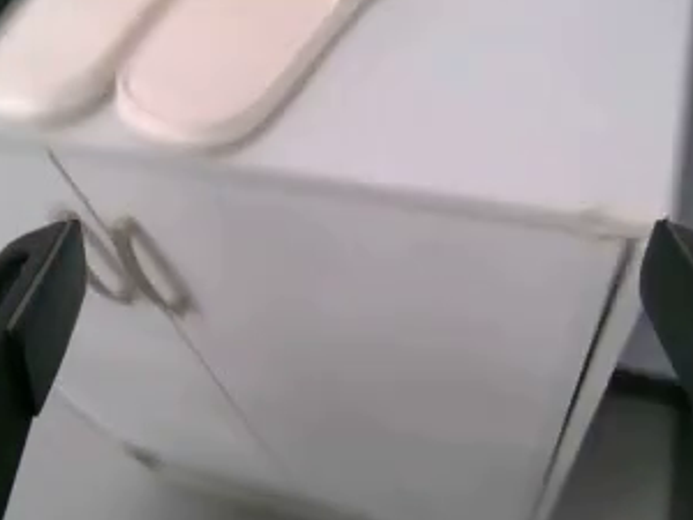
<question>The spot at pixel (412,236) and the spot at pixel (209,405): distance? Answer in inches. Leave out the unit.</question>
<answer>18.9</answer>
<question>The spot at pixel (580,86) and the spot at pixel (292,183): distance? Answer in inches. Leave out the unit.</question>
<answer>5.7</answer>
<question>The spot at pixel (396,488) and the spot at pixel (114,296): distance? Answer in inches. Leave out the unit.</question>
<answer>17.6</answer>
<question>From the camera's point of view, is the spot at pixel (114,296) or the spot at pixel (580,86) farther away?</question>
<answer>spot at pixel (114,296)</answer>
